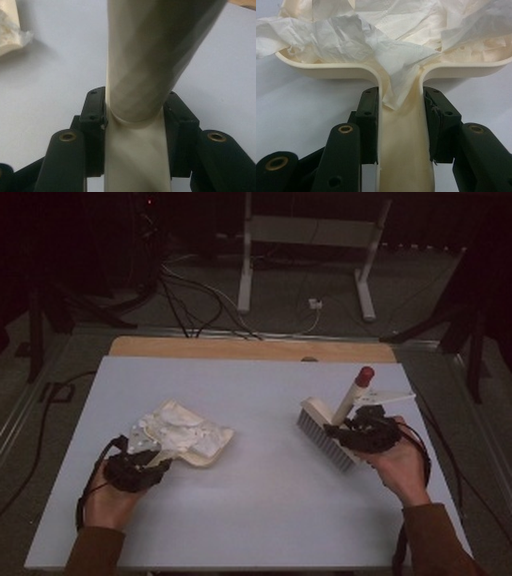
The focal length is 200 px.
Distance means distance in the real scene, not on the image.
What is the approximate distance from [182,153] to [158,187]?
0.016 metres

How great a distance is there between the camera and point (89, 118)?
0.271 feet

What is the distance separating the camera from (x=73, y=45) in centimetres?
29.3

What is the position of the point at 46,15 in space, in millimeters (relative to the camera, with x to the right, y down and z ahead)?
(-137, -135, 330)

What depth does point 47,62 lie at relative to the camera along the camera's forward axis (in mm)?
278

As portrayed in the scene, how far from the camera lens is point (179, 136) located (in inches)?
3.17

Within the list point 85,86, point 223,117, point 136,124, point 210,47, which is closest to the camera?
point 136,124

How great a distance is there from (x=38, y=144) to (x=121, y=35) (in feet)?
0.687

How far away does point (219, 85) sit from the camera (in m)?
0.253

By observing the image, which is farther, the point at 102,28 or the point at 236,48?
the point at 102,28

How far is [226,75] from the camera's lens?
0.260 metres

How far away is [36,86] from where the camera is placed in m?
0.259

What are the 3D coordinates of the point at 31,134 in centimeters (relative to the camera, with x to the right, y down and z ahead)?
(-11.1, 4.5, 22.6)

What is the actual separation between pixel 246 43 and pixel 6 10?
0.345 metres

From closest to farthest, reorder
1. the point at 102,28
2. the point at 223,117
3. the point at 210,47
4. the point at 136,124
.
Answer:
the point at 136,124 → the point at 223,117 → the point at 210,47 → the point at 102,28

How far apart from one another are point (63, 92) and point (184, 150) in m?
0.201

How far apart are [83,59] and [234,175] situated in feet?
0.818

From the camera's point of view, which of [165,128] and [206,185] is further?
[165,128]

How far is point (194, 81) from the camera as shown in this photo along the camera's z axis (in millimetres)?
257

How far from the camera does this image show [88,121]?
79 mm

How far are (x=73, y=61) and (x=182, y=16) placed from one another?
0.836 feet

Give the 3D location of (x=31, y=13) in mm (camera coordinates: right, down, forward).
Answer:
(-166, -142, 335)
